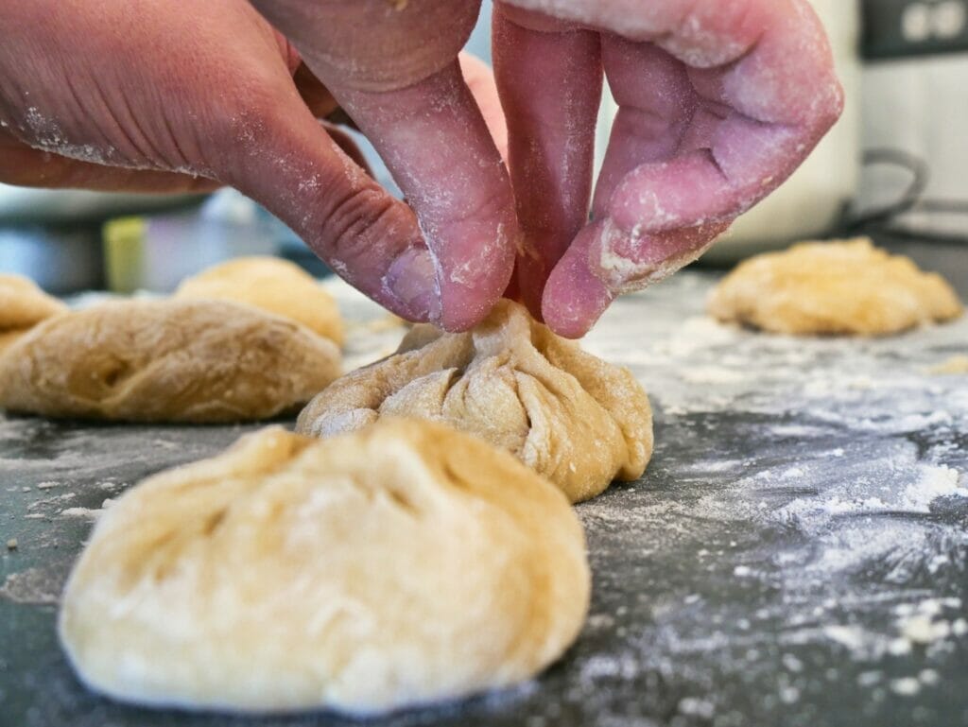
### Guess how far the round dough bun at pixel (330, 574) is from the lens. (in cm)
20 cm

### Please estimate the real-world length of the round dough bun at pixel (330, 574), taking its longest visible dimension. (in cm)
7 cm

